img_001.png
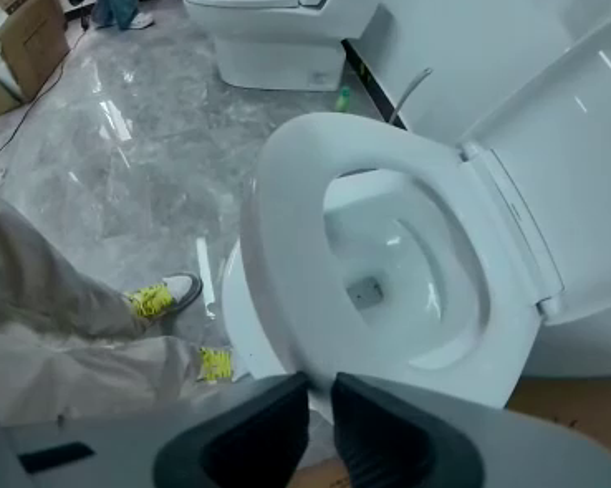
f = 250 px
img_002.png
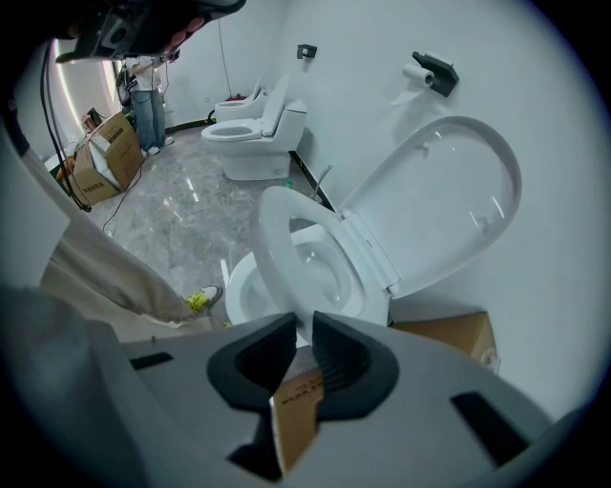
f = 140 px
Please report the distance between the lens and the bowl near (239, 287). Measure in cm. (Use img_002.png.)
38.5 centimeters

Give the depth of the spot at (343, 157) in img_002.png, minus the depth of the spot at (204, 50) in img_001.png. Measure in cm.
-30.4 centimeters

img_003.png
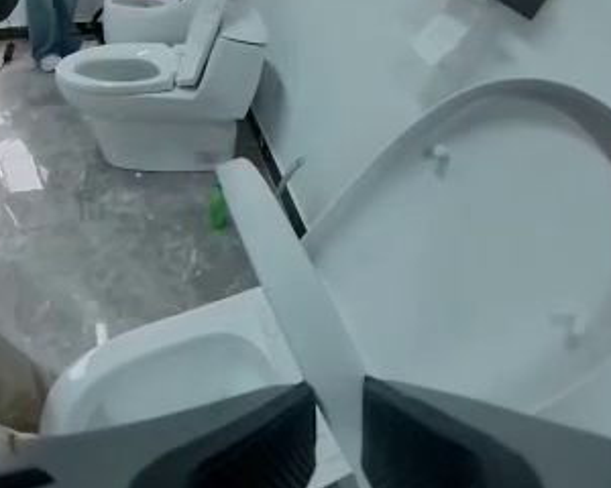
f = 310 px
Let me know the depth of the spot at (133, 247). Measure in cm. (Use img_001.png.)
73.4 centimeters

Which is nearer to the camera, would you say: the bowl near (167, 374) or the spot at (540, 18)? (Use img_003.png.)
the spot at (540, 18)

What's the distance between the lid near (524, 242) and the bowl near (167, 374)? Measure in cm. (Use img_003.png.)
62.7 centimeters

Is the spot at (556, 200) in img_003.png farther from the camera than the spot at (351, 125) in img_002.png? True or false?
false

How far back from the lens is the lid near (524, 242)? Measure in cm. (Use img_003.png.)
28.7 centimeters

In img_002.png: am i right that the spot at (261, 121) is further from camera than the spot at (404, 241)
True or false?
true

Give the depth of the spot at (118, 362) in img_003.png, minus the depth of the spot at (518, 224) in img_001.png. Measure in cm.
10.2 centimeters

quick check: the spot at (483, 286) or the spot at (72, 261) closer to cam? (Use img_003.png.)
the spot at (483, 286)

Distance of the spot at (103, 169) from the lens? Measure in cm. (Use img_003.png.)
118.1 centimeters

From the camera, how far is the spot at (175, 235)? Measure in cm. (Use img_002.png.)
81.1 centimeters

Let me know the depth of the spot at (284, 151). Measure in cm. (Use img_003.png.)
127.4 centimeters

